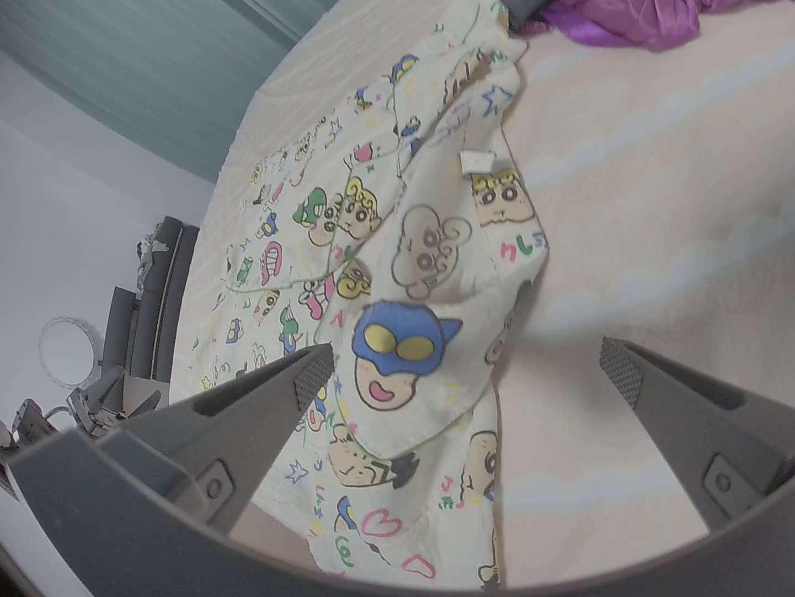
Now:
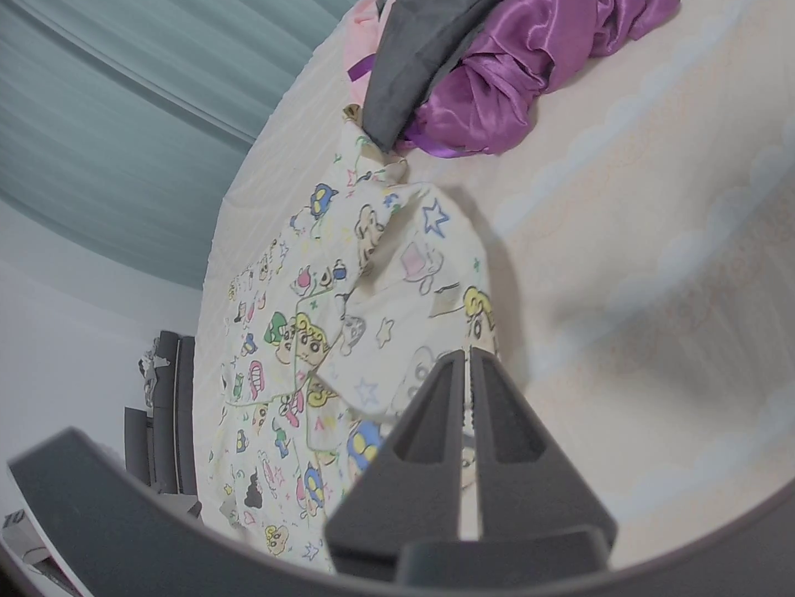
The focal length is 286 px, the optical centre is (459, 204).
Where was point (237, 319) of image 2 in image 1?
[257, 201]
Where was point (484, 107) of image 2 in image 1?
[661, 0]
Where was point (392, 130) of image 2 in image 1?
[528, 5]
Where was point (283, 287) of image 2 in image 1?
[331, 163]
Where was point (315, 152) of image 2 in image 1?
[390, 38]
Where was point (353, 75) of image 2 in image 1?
out of view
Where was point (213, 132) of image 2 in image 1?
[261, 25]
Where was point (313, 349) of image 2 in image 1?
[367, 228]
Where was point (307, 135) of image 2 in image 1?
[378, 25]
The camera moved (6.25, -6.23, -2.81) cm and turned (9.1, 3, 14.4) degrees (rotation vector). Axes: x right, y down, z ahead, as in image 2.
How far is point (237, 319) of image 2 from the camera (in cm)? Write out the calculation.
In image 1: (257, 201)
Lens distortion: too large to triangulate
Depth ~ 42.9 cm
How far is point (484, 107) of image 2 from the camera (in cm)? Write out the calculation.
In image 1: (661, 0)
Lens distortion: too large to triangulate
Depth ~ 17.3 cm
